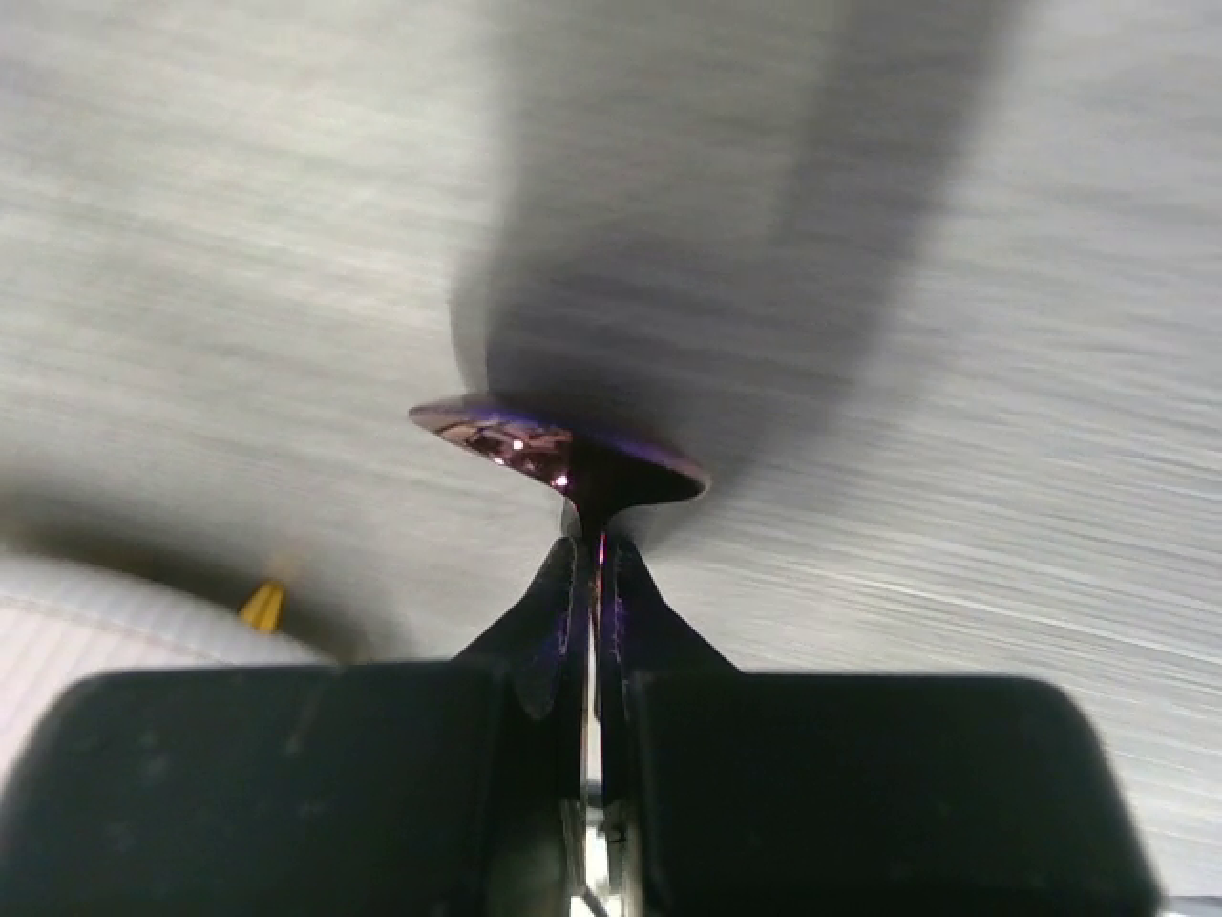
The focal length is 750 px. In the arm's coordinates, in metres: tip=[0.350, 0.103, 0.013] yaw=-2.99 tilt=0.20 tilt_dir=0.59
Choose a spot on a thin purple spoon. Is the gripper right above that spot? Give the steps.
Thin purple spoon: pixel (556, 446)
Where the gripper would land: (601, 542)
Offset right in the image ≈ -0.006 m
Offset up in the image ≈ 0.038 m
Image right, in the arm's axes = (cos(yaw), sin(yaw)) = (cos(-2.99), sin(-2.99)) = (-0.989, -0.151)
Image up, in the arm's axes = (-sin(yaw), cos(yaw)) = (0.151, -0.989)
Move = offset right · image right + offset up · image up = -0.006 · (-0.989, -0.151) + 0.038 · (0.151, -0.989) = (0.012, -0.037) m
New position = tip + move = (0.350, 0.103) + (0.012, -0.037) = (0.362, 0.066) m
Length of the move = √(0.012² + (-0.037)²) = 0.039 m
Lined up (within 0.02 m)? 0.039 ≥ 0.02, so no
